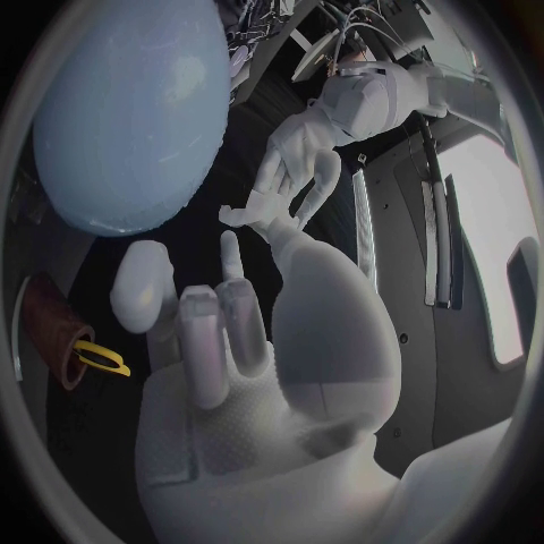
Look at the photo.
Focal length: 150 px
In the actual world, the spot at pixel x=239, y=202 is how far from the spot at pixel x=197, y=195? 208 mm
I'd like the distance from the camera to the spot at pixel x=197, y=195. 604 mm
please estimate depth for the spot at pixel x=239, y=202 721 mm
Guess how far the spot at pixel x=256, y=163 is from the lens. 842 mm
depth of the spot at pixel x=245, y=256 706 mm
